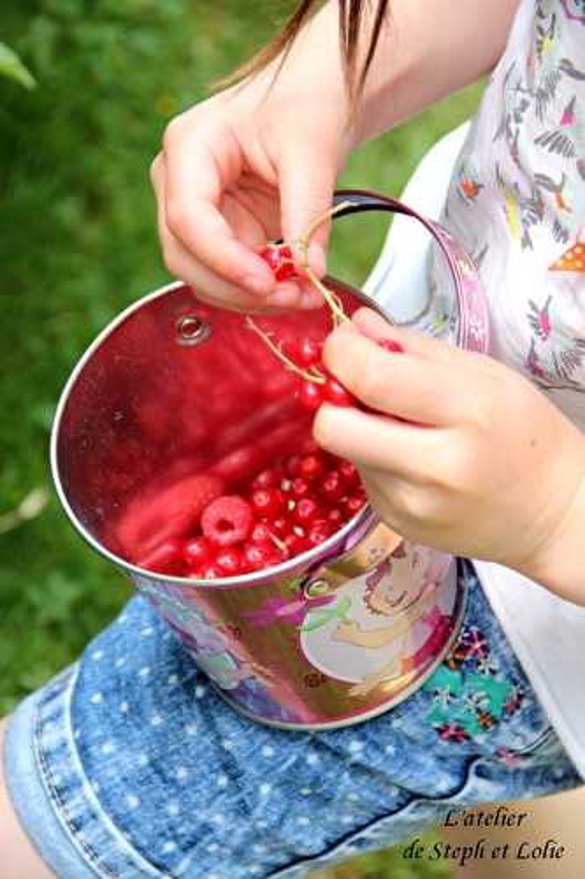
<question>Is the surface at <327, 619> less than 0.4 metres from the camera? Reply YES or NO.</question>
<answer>NO.</answer>
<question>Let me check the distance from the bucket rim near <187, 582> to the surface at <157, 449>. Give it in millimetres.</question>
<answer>138 millimetres.</answer>
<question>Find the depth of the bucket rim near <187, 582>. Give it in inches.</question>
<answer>24.9 inches.</answer>
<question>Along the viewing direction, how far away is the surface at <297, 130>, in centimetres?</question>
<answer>72.4 centimetres.</answer>
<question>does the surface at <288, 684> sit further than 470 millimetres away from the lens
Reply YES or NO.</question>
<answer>YES.</answer>
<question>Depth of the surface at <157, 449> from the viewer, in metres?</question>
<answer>0.763 metres.</answer>
